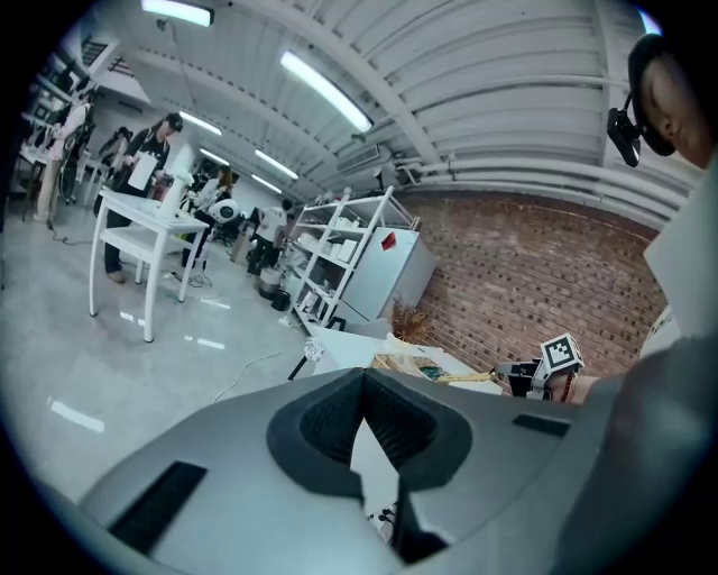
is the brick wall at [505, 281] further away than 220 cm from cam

No

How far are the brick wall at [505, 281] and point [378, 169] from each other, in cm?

Looks like 215.0 cm.

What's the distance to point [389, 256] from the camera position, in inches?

Estimated at 58.0 in.

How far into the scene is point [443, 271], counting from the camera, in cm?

About 171.8 cm from the camera.

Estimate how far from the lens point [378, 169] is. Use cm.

The camera is 217.3 cm from point [378, 169].

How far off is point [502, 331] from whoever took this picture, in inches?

Its depth is about 45.7 in.

